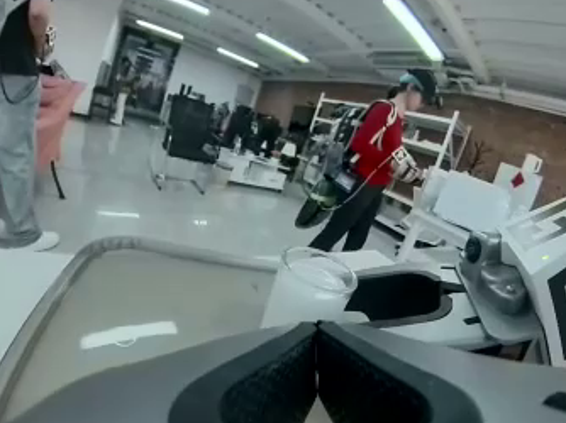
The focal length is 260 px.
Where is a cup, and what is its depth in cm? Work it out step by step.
Position in the image: (312, 286)
Edges: (274, 283), (345, 307)
Apparent span = √((345 − 274)² + (307 − 283)²) = 75 px
Physical span ≈ 5.1 cm
Distance from the camera = focal length × physical span / apparent span = 260 × 5.1 / 75 = 17.7 cm
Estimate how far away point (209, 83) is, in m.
5.033
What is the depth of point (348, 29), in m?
3.867
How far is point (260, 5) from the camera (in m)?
3.833
